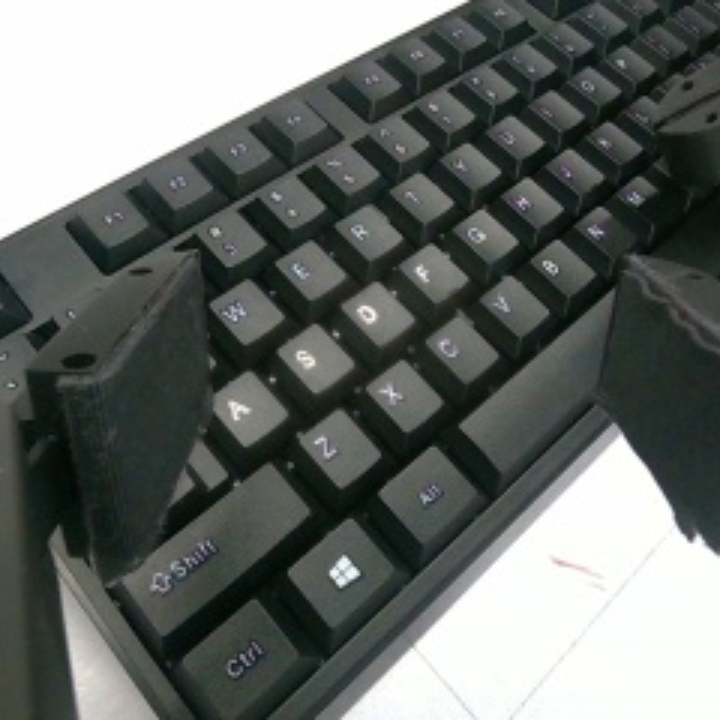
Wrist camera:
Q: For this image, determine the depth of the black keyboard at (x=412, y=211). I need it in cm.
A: 16.7cm
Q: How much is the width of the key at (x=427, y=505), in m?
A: 0.019m
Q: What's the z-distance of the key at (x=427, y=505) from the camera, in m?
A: 0.134m
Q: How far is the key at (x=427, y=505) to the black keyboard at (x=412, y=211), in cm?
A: 7.6cm
